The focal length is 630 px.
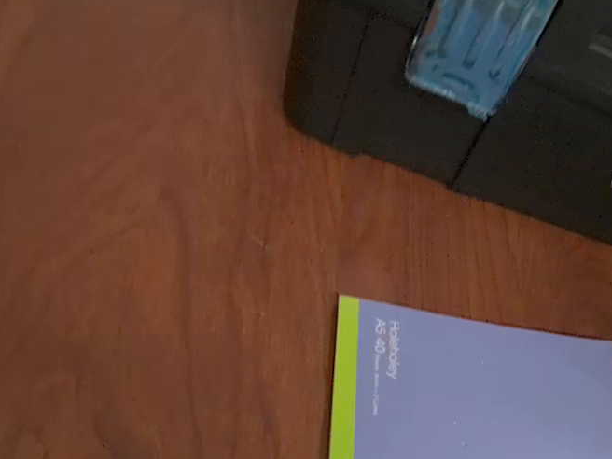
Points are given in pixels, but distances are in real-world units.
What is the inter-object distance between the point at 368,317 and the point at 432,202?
8.4cm

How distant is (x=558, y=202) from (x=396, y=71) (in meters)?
0.120

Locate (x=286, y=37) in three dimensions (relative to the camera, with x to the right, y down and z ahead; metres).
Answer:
(-0.006, -0.099, 0.392)

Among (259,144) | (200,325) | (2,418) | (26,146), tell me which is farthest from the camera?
(259,144)

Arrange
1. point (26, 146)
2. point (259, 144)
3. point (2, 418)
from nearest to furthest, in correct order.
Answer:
point (2, 418), point (26, 146), point (259, 144)

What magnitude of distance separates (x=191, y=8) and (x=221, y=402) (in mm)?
218

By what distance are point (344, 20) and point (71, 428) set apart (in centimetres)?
18.9

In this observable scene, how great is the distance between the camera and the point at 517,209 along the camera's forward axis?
1.178 ft

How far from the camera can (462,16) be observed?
266 mm

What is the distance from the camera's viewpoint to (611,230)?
353 mm

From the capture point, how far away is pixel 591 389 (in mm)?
299

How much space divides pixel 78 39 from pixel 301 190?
127 mm

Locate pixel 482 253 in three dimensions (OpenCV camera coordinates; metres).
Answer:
(0.097, 0.013, 0.334)

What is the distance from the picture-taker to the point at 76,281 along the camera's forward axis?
0.276 m

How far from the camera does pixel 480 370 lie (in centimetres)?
29.0

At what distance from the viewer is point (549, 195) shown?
0.342m

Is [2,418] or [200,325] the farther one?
[200,325]

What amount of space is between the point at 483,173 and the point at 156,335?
18.5 centimetres

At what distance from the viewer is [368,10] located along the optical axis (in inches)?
11.13

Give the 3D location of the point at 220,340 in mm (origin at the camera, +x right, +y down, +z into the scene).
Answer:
(-33, 45, 271)

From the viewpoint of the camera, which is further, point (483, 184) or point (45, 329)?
point (483, 184)

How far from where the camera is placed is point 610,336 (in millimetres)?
323

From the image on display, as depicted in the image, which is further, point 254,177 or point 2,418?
point 254,177
